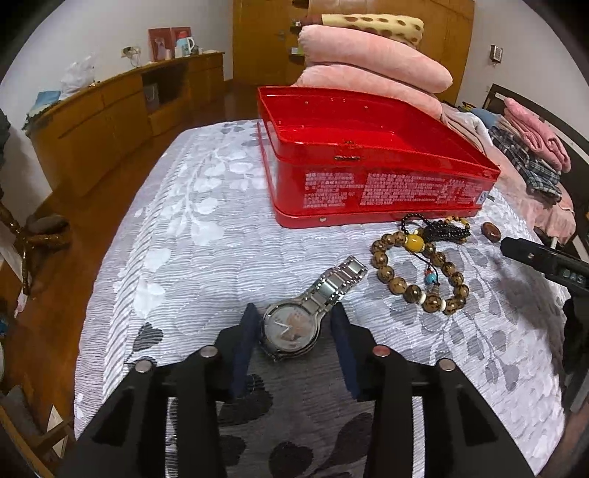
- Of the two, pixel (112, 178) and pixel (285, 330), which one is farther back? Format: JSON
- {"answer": "pixel (112, 178)"}
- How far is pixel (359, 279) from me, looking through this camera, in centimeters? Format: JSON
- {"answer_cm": 14.1}
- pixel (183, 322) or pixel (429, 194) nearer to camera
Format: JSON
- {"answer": "pixel (183, 322)"}
